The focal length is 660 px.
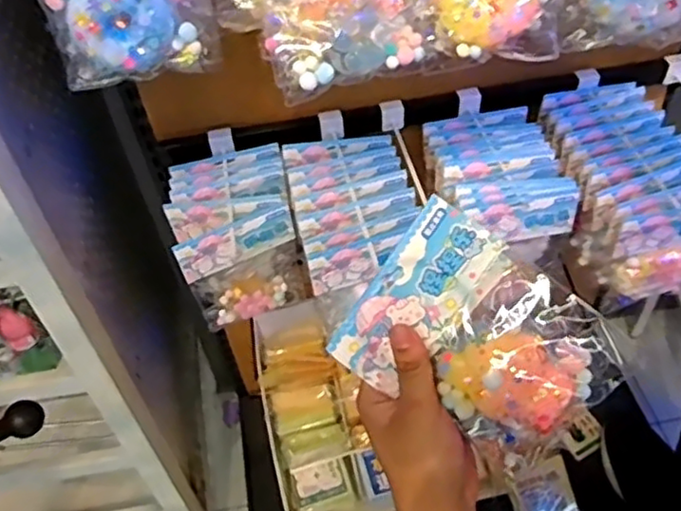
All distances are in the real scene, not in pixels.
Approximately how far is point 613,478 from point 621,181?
0.53 meters

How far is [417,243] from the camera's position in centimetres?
43.8

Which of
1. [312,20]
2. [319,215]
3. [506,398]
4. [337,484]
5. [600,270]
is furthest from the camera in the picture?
[337,484]

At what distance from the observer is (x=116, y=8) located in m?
0.48

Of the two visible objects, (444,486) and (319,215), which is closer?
(444,486)

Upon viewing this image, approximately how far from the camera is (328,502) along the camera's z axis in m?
0.99

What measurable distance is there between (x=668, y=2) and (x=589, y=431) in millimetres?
765

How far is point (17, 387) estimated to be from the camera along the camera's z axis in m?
0.66

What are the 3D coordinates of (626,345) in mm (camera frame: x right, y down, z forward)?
(577, 181, 1312)

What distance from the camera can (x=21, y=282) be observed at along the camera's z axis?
1.807 ft

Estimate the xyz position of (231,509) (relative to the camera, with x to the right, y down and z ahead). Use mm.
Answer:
(-184, 430, 1125)

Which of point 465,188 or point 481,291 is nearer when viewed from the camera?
point 481,291

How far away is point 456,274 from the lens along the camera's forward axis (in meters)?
0.44

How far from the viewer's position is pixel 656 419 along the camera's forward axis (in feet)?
3.98

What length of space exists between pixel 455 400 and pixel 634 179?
1.317 feet

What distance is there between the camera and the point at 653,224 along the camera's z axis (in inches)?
26.11

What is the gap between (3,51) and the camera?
646mm

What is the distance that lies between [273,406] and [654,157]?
616 millimetres

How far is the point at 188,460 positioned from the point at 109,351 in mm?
431

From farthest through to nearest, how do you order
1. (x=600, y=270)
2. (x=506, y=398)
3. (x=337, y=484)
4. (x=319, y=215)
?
(x=337, y=484), (x=600, y=270), (x=319, y=215), (x=506, y=398)

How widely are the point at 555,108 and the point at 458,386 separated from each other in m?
0.47

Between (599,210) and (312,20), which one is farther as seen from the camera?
(599,210)

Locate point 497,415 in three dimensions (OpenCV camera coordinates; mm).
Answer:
(103, 105, 429)
